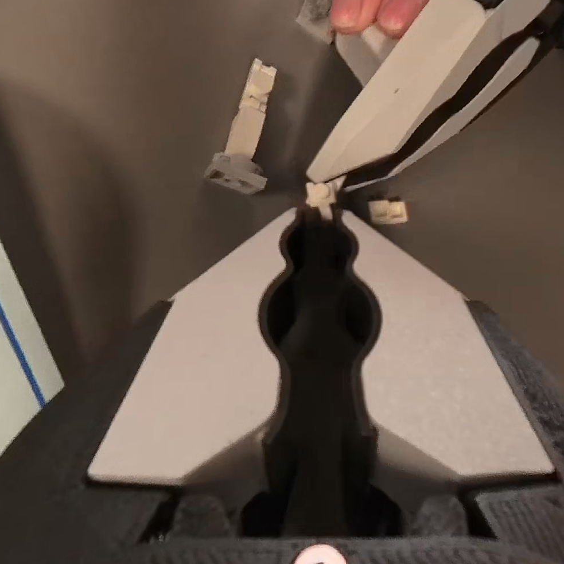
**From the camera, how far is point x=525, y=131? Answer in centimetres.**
22.4

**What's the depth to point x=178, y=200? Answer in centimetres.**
14.4

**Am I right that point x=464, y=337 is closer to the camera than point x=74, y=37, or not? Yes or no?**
yes

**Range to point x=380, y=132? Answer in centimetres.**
13.2

